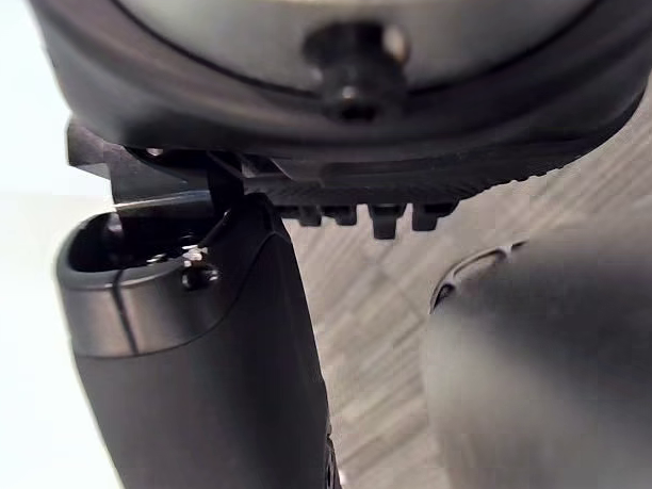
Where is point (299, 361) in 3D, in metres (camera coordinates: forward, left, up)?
(0.074, 0.006, -0.027)

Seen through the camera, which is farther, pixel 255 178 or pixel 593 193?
pixel 593 193

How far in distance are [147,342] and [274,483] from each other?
42 mm

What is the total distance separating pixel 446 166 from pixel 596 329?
0.451 feet

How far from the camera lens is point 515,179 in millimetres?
76

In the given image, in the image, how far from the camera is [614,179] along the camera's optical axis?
48.0 centimetres

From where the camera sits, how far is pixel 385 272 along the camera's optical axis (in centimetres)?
73.1

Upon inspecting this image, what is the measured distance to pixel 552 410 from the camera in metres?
0.138

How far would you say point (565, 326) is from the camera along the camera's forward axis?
0.161 metres

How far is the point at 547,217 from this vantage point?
0.523 m

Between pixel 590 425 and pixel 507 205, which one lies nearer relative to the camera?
pixel 590 425

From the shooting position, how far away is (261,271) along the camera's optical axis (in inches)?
2.52

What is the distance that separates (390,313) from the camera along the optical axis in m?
0.733

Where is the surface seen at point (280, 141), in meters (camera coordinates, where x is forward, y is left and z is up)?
(0.055, 0.008, 0.017)

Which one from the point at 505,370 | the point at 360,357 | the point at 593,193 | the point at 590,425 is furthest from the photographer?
the point at 360,357

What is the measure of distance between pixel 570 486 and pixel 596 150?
0.539m

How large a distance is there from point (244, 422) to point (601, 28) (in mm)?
84

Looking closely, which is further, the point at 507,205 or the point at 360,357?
the point at 360,357

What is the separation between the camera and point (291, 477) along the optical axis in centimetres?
7.3

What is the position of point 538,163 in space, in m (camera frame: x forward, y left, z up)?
(0.068, -0.045, 0.017)

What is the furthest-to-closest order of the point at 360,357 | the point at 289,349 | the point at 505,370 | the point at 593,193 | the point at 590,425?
the point at 360,357
the point at 593,193
the point at 505,370
the point at 590,425
the point at 289,349

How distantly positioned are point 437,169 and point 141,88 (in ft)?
0.189

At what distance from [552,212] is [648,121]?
0.561 ft
